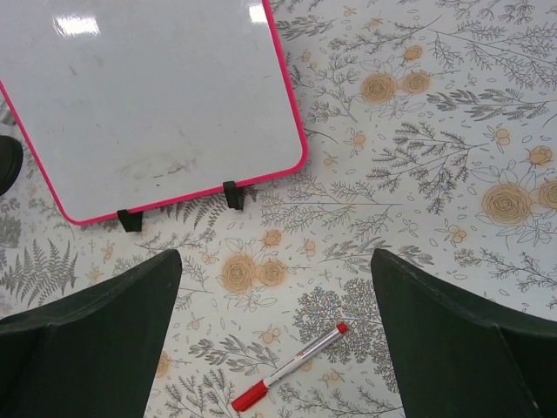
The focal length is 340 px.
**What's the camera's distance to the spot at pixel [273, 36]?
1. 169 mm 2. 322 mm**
2

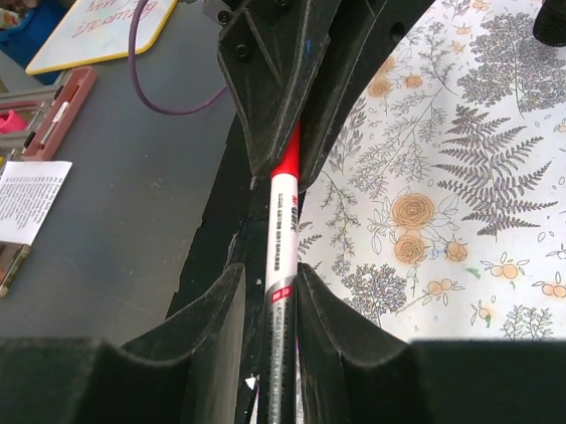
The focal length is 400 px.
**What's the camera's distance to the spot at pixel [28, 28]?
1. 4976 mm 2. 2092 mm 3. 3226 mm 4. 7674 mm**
2

